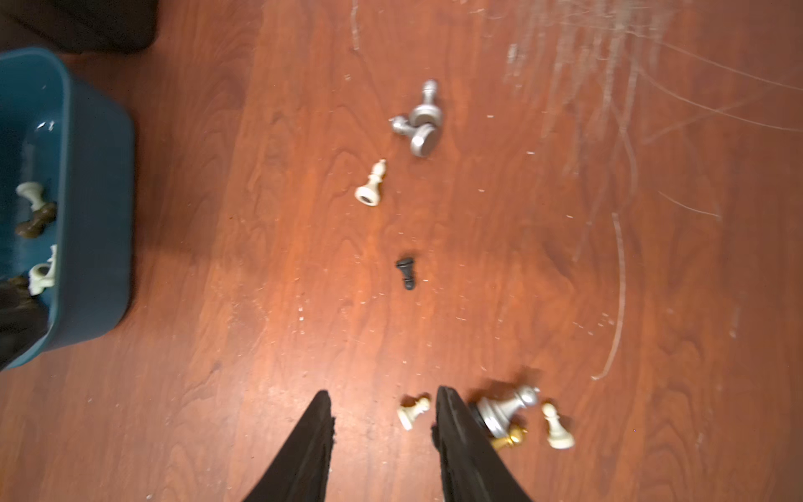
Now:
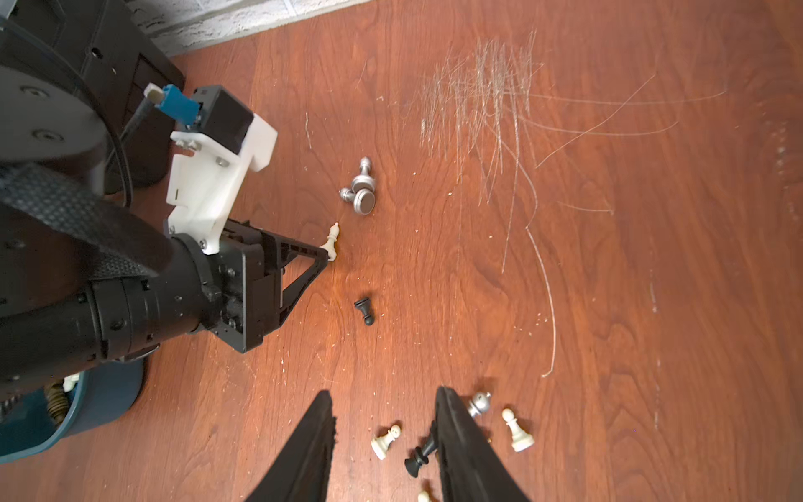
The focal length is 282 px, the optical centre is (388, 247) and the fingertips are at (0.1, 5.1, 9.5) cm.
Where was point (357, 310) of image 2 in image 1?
[396, 270]
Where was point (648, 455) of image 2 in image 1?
[681, 470]
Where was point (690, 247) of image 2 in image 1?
[794, 276]
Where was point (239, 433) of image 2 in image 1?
[245, 374]
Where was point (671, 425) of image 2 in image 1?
[713, 447]
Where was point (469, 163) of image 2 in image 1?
[561, 119]
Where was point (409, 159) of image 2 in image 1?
[486, 95]
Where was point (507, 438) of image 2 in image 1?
[542, 431]
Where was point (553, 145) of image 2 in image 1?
[672, 119]
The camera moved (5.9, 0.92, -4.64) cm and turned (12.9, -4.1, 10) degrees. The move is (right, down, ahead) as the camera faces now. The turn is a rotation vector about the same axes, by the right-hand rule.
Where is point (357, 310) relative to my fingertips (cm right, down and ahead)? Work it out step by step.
Match in image 1: (396, 270)
Lens distortion: small
Corrected for the turn = (396, 270) rotated by (-12.9, 4.1, -10) degrees = (427, 333)
Disparity in x = 427 - 357 = 70 px
Pixels from centre = 427 - 388 = 39 px
Depth = (focal length * move right - pixels from centre * move ahead) / disparity = (282 * 5.9 - 39 * (-4.64)) / 70 = (1663.8 - (-180.96)) / 70 = 1844.76 / 70 = 26.4 cm
Right of the camera: about -2.9 cm
Down from the camera: about 5.5 cm
Offset = (right, down, depth) - fingertips = (-2.9, 5.5, 26.4) - (0.1, 5.1, 9.5) = (-3.0, 0.4, 16.9) cm
Is that point where the fingertips would close? no
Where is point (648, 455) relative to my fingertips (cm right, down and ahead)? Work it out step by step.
Match in image 1: (681, 470)
Lens distortion: small
Corrected for the turn = (681, 470) rotated by (-12.9, 4.1, -10) degrees = (861, 548)
Disparity in x = 861 - 648 = 213 px
Pixels from centre = 861 - 388 = 473 px
Depth = (focal length * move right - pixels from centre * move ahead) / disparity = (282 * 5.9 - 473 * (-4.64)) / 213 = (1663.8 - (-2194.72)) / 213 = 3858.52 / 213 = 18.1 cm
Right of the camera: about 16.8 cm
Down from the camera: about 12.5 cm
Offset = (right, down, depth) - fingertips = (16.8, 12.5, 18.1) - (0.1, 5.1, 9.5) = (16.7, 7.4, 8.6) cm
Is that point where the fingertips would close? no
